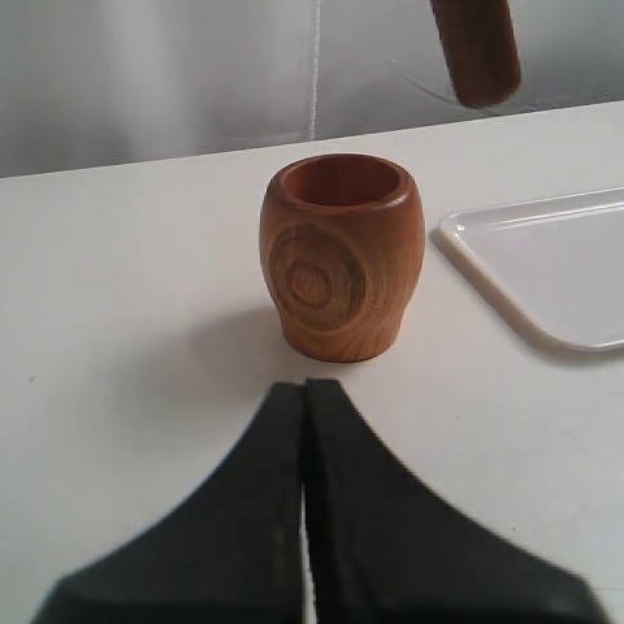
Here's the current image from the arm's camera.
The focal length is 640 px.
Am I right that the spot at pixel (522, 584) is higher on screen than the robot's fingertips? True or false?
False.
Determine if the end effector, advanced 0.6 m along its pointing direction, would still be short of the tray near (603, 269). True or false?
false
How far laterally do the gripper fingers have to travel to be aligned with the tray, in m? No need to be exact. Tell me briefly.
From here, 0.21 m right.
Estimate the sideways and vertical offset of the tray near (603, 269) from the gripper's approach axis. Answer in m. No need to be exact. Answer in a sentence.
The gripper should go 0.21 m right and 0.07 m down.
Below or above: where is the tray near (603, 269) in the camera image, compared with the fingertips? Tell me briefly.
In the camera image, the tray near (603, 269) is above the fingertips.
